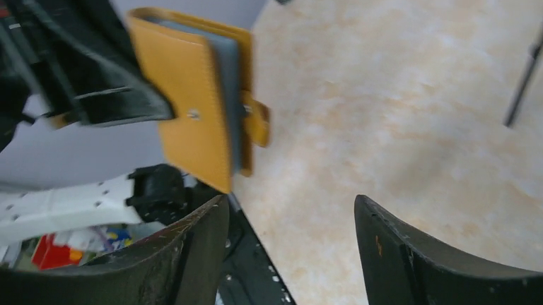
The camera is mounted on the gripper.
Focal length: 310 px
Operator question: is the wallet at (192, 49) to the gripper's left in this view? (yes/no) Yes
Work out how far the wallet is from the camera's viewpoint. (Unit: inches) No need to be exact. 6
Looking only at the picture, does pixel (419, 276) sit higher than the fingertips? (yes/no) No
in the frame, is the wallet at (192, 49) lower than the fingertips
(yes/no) No
